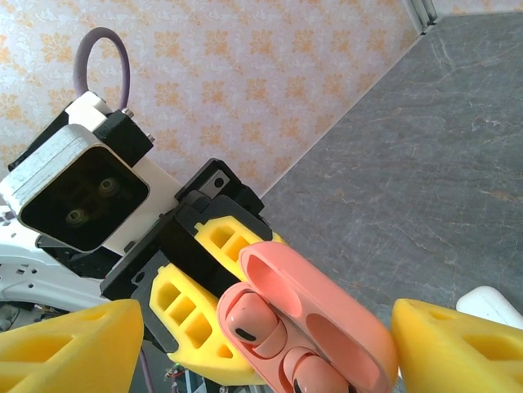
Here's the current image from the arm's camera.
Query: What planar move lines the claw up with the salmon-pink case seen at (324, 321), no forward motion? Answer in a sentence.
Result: Shift it 1.7 cm to the right and 0.3 cm down.
